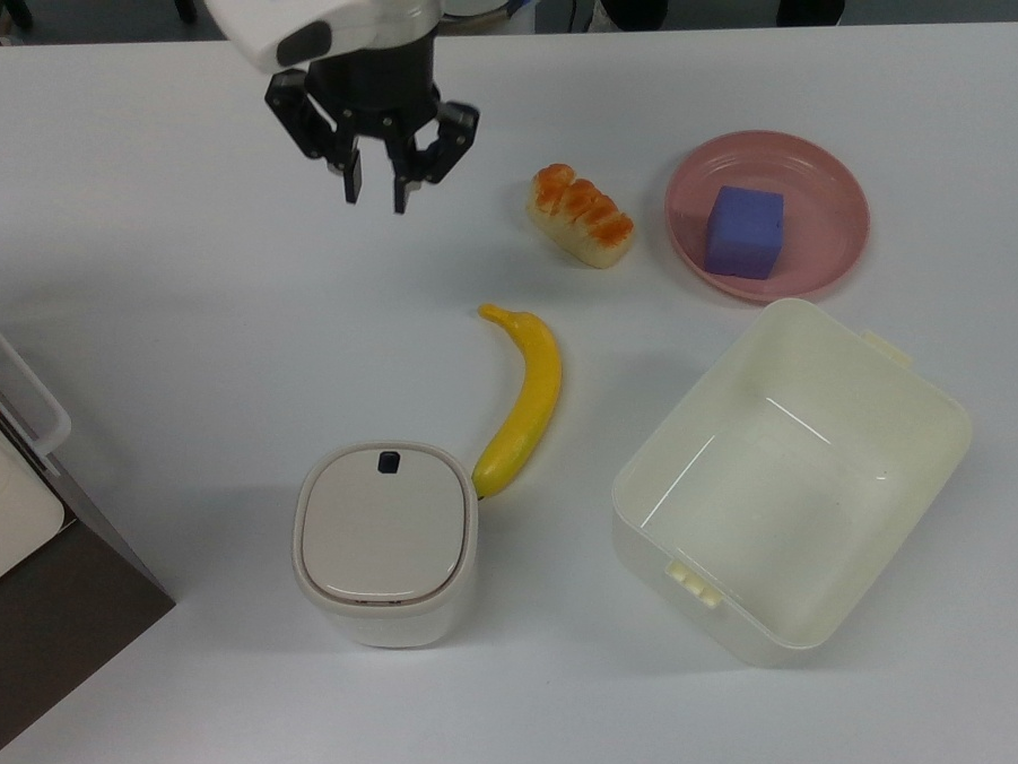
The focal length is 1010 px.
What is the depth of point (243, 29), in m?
0.509
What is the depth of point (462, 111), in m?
0.643
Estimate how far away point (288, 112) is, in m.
0.644
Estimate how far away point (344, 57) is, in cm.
56.2
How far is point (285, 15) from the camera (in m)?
0.508
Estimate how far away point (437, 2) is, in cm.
54.6
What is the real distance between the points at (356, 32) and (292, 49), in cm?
3.6
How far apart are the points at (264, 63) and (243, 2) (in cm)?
3.2
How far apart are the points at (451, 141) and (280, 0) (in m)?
0.159
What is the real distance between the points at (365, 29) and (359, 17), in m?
0.009
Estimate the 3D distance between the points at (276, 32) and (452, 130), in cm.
15.6
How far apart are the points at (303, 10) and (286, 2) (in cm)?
1.0
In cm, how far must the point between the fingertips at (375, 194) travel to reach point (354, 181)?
1.8
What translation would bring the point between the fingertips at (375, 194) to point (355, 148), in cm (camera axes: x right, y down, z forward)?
-0.9, -2.6, -2.8
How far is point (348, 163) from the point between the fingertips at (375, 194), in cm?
4.2
